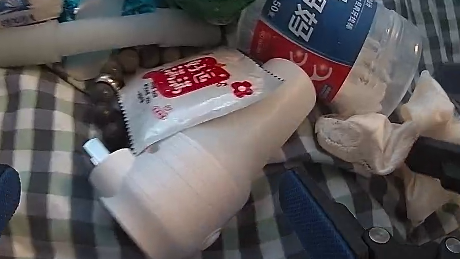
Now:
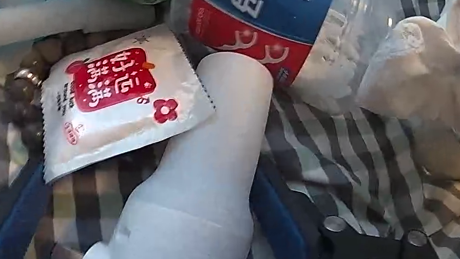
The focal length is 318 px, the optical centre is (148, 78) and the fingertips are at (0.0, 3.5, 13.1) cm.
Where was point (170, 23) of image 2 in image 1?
[236, 43]
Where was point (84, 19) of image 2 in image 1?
[161, 35]
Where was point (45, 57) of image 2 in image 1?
[124, 66]
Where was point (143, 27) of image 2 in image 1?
[212, 45]
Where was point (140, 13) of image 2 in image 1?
[210, 32]
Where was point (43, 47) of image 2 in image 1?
[121, 57]
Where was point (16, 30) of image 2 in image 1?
[98, 39]
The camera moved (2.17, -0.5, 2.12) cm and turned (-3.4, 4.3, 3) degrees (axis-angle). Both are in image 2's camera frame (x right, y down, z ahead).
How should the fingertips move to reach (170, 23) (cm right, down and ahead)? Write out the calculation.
In image 1: (236, 43)
Lens distortion: small
Without the rotation = (236, 43) rotated by (3.4, -4.3, -3) degrees = (209, 21)
Shift in x = 209 - 170 = 39 px
Pixels from centre = 209 - 148 = 61 px
Depth = (focal length × move right - pixels from centre × move ahead) / shift = (318 × 2.17 - 61 × 2.12) / 39 = (690.06 - 129.32) / 39 = 560.74 / 39 = 14.4 cm
Right of the camera = (x - centre x) × depth / focal length = (170 - 148) × 14.4 / 318 = 1.0 cm
Down from the camera = (y - centre y) × depth / focal length = (23 - 78) × 14.4 / 318 = -2.5 cm
From the fingertips = (right, down, depth) - fingertips = (1.0, -2.5, 14.4) - (0.0, 3.5, 13.1) = (1.0, -6.0, 1.3) cm
Between the fingers? no
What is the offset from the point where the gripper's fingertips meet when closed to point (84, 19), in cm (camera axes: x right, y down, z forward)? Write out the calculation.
In image 1: (161, 35)
Lens distortion: small
Without the rotation = (161, 35) rotated by (3.4, -4.3, -3) degrees = (134, 16)
Shift in x = 134 - 84 = 50 px
Pixels from centre = 134 - 148 = -14 px
Depth = (focal length × move right - pixels from centre × move ahead) / shift = (318 × 2.17 - (-14) × 2.12) / 50 = (690.06 - (-29.68)) / 50 = 719.74 / 50 = 14.4 cm
Right of the camera = (x - centre x) × depth / focal length = (84 - 148) × 14.4 / 318 = -2.9 cm
Down from the camera = (y - centre y) × depth / focal length = (19 - 78) × 14.4 / 318 = -2.7 cm
From the fingertips = (right, down, depth) - fingertips = (-2.9, -2.7, 14.4) - (0.0, 3.5, 13.1) = (-2.9, -6.2, 1.3) cm
Between the fingers? no
